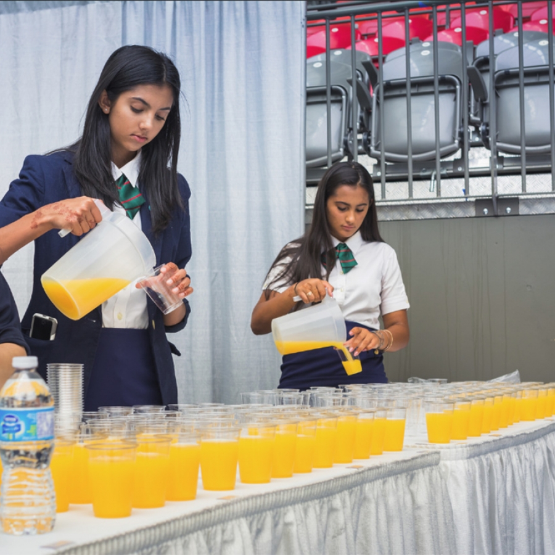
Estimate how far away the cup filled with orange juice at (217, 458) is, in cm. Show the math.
Endpoints: (220, 426), (217, 490)
True span: about 11.3 cm
Span in pixels = sqrt((220 - 217)^2 + (490 - 426)^2) = 64 px
Focal length: about 750 px
Distance = focal length * true span / span in pixels = 750 * 11.3 / 64 = 132.4 cm
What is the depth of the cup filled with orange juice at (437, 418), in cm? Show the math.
Endpoints: (438, 398), (438, 443)
True span: about 11.6 cm
Span in pixels = 443 - 398 = 45 px
Distance = focal length * true span / span in pixels = 750 * 11.6 / 45 = 193.3 cm
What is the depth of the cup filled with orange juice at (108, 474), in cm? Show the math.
Endpoints: (111, 440), (111, 518)
True span: about 11.6 cm
Span in pixels = 518 - 440 = 78 px
Distance = focal length * true span / span in pixels = 750 * 11.6 / 78 = 111.5 cm
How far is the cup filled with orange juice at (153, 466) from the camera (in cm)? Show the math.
Endpoints: (153, 434), (148, 508)
True span: about 11.7 cm
Span in pixels = sqrt((153 - 148)^2 + (508 - 434)^2) = 74 px
Distance = focal length * true span / span in pixels = 750 * 11.7 / 74 = 118.6 cm
